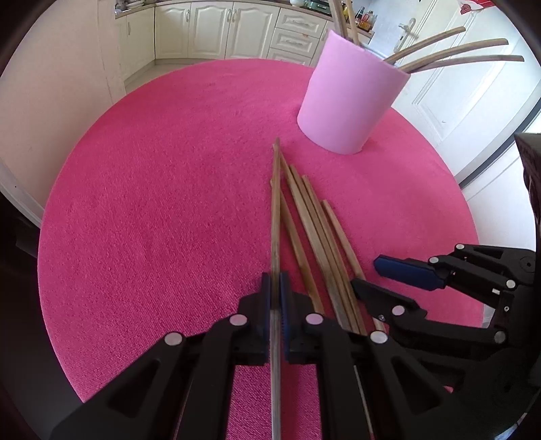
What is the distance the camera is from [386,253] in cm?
15.5

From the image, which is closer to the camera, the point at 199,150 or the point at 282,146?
the point at 199,150

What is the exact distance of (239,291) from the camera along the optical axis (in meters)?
0.118

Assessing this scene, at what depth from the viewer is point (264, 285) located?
0.342 feet

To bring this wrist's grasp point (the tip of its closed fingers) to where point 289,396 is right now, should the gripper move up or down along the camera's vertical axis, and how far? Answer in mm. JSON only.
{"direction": "down", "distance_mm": 67}

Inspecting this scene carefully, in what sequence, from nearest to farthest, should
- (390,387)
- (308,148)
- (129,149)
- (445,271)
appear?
(390,387) < (445,271) < (129,149) < (308,148)

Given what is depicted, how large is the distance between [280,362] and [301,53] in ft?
6.835

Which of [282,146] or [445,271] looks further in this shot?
[282,146]

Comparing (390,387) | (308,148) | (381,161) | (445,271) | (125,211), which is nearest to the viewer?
(390,387)

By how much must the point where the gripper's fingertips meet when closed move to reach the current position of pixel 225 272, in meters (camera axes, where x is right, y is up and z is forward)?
(-0.029, 0.007, -0.010)

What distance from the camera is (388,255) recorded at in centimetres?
15.4

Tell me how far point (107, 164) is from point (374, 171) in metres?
0.259

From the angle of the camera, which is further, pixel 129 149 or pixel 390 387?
pixel 129 149

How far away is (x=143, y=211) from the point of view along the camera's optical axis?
124mm

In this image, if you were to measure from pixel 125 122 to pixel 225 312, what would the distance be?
0.205 m

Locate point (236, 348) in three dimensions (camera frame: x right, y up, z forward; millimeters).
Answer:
(-14, -46, 68)

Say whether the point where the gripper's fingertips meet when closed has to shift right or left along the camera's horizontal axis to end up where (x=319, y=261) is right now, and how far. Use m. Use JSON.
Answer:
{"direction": "right", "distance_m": 0.031}

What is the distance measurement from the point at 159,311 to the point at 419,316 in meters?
0.142

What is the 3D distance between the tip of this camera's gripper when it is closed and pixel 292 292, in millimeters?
35

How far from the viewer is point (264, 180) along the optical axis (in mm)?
157

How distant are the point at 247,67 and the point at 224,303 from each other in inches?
12.53

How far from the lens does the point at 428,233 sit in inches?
7.09

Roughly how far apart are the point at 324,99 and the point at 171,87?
0.184 metres

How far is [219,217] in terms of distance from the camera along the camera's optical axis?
13.5 cm

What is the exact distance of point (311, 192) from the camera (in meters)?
0.160

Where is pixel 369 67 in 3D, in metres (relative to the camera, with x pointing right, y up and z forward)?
(0.072, 0.119, 0.110)

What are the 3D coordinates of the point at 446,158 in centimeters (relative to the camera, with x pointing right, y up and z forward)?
(46.1, 18.0, 38.8)
